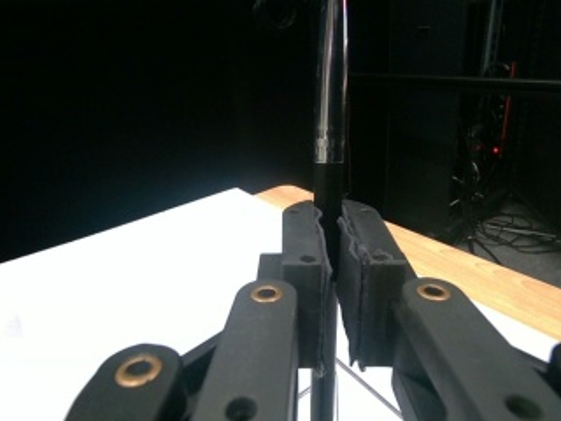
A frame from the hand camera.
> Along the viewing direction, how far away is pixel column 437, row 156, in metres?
1.52 m.
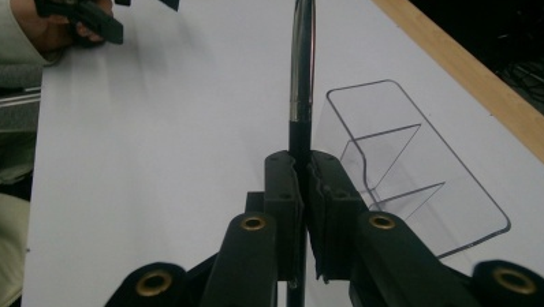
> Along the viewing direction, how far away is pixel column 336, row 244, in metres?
0.07 m.
